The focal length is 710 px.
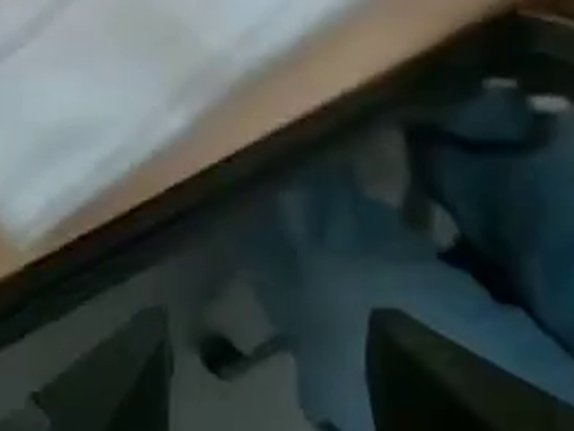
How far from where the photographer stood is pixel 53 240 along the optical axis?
0.643 ft

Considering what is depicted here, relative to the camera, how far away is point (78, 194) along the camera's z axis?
19.5 cm

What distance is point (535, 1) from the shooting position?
0.239 meters

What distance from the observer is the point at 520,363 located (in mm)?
577

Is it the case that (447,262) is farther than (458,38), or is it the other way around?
(447,262)

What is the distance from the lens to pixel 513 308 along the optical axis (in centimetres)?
61.9

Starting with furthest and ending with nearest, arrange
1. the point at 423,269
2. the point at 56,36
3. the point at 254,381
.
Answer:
the point at 254,381
the point at 423,269
the point at 56,36

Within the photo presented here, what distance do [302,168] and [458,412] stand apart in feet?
0.513

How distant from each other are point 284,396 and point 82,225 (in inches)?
45.46

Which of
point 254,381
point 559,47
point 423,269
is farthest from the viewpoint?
point 254,381

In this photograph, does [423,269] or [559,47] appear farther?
[423,269]

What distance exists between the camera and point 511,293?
0.637m

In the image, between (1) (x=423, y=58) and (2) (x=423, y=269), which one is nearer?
(1) (x=423, y=58)

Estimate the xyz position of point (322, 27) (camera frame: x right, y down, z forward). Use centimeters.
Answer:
(1.0, -5.6, 21.5)

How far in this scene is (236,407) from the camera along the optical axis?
126.4 cm

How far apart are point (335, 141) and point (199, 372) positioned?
1.032m

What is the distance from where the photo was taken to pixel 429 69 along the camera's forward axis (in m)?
0.238

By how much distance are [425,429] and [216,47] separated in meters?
0.142

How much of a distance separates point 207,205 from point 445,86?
0.090 m

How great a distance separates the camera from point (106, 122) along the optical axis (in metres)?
0.192

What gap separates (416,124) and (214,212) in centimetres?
7.7

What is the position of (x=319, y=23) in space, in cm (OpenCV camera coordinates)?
(0.9, -5.7, 21.4)

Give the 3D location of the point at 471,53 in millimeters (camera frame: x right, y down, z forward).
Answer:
(60, -53, 243)
